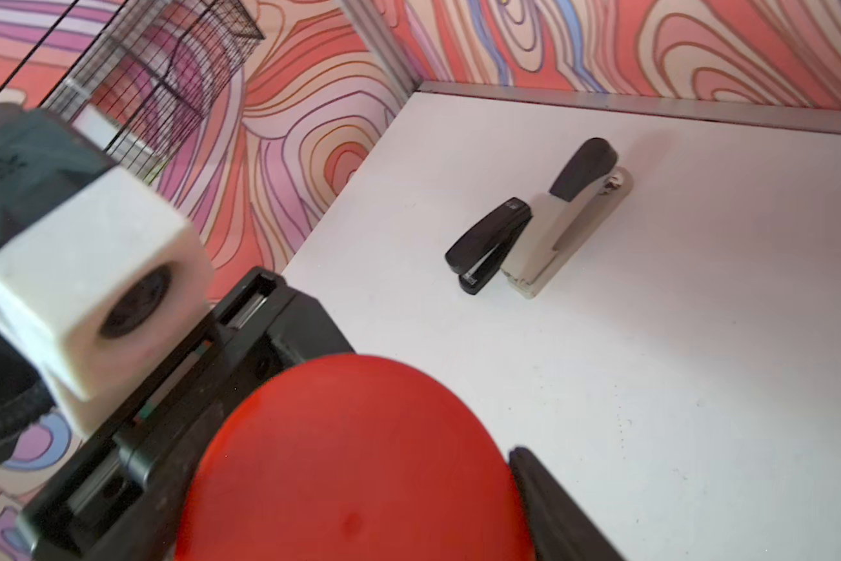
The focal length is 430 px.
**Question:** Tell me the distance from the viewpoint to the red lid. (Unit: metres)
**Answer:** 0.076

**Question:** side-to-side offset of the red lid from fingertips
(Unit: metres)
**Answer:** left 0.001

